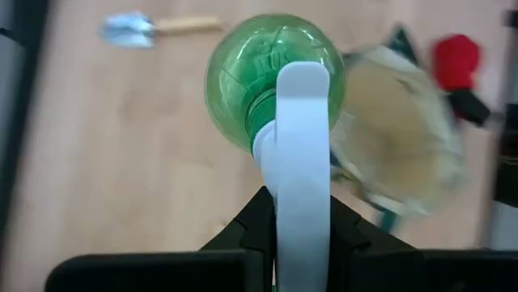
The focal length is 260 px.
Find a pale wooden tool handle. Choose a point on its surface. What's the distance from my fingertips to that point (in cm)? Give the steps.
Where the fingertips would meet: at (285, 194), depth ≈ 11.0 cm
Pale wooden tool handle: at (175, 25), depth ≈ 38.0 cm
Forward = object depth - fingertip depth = 38.0 - 11.0 = 27.0 cm
Right of the fingertips ≈ -13.5 cm
Down from the fingertips ≈ -19.8 cm
Straight-line distance = √(forward² + right² + down²) = √(27.0² + (-13.5)² + (-19.8)²) = 36.1 cm
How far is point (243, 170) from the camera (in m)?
0.394
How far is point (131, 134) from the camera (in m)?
0.372
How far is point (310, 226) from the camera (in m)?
0.068
